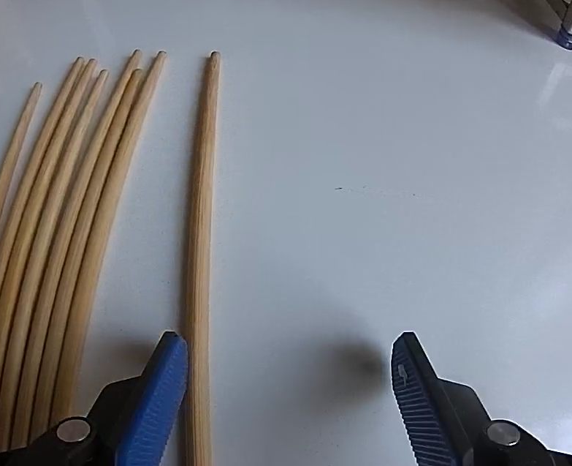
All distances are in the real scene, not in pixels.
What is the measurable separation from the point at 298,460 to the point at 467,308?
0.229 feet

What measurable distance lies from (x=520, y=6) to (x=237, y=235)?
218 mm

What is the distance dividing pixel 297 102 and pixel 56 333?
4.90 inches

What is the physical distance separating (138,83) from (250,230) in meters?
0.09

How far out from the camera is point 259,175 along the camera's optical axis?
159 mm

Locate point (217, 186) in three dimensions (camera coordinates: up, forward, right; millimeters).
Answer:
(17, 158, -24)

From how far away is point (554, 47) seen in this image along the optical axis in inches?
7.82

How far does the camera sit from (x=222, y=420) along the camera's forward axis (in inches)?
4.72

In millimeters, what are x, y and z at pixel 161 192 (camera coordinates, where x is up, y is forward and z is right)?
(15, 157, -45)

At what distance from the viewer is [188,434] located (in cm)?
11.7

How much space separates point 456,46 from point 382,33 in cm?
3.7

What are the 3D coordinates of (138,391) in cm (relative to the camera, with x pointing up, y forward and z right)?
(-3.4, 9.0, -3.2)

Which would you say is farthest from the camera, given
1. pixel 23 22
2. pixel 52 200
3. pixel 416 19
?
pixel 23 22

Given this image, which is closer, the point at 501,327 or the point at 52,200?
the point at 501,327

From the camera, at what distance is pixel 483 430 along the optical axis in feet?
0.24

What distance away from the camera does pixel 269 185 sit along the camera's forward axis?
6.20 inches

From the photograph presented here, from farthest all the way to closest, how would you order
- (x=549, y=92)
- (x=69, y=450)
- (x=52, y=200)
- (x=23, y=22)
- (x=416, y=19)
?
1. (x=23, y=22)
2. (x=416, y=19)
3. (x=549, y=92)
4. (x=52, y=200)
5. (x=69, y=450)

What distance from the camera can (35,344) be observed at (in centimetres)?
12.6

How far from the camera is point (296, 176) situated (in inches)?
6.26

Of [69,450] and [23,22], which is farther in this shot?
[23,22]

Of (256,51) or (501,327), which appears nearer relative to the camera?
(501,327)

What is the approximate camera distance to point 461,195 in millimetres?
154

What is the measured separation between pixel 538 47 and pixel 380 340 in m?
0.18
